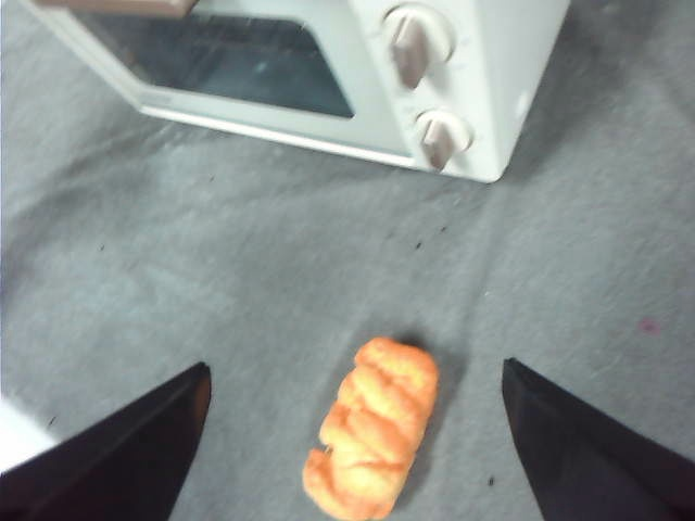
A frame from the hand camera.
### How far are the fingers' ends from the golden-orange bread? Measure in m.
0.173 meters

